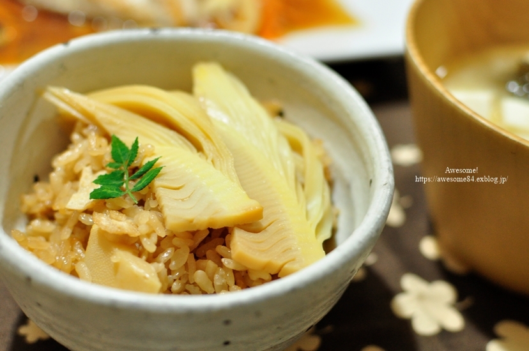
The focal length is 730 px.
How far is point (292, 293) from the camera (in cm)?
16.6
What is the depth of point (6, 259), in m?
0.169
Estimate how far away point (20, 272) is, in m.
0.167
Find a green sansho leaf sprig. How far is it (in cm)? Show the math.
Pixel: (122, 173)
Edge pixels: (99, 198), (137, 138)
Span in pixels = √((137 − 99)² + (198 − 138)²) = 71 px
Real span ≈ 1.9 cm
Distance = focal length × real span / span in pixels = 730 × 1.9 / 71 = 19.5 cm
